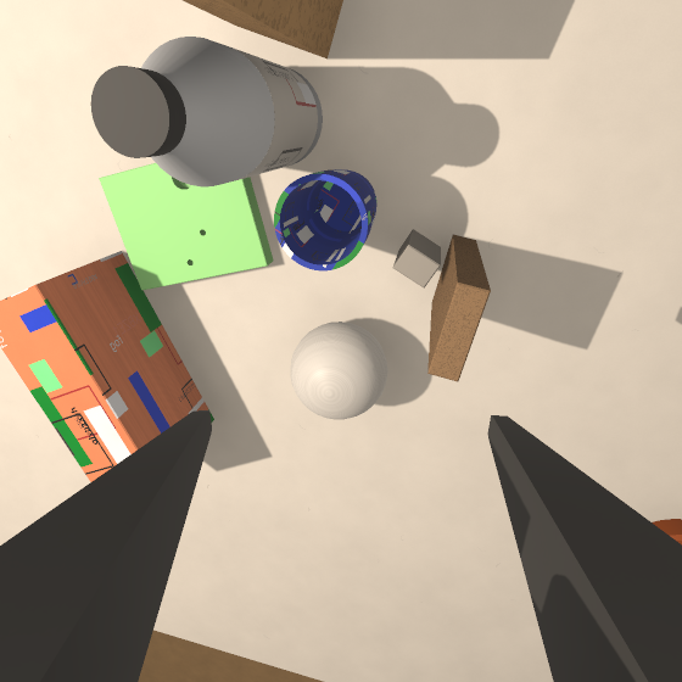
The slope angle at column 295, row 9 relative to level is 90 degrees.
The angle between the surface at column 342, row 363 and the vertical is 53 degrees.
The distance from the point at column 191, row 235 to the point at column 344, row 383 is 6.1 inches.
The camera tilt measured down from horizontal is 65 degrees.
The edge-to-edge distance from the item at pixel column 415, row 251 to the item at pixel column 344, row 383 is 2.1 inches.
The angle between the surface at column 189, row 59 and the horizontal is 63 degrees.
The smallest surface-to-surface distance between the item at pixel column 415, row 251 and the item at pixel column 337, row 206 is 0.9 inches.
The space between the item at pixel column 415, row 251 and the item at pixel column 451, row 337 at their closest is 0.2 inches.
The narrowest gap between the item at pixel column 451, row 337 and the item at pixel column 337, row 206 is 2.0 inches.
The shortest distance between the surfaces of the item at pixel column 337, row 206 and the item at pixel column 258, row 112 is 0.6 inches.
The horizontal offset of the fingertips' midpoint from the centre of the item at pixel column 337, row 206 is 1.9 inches.
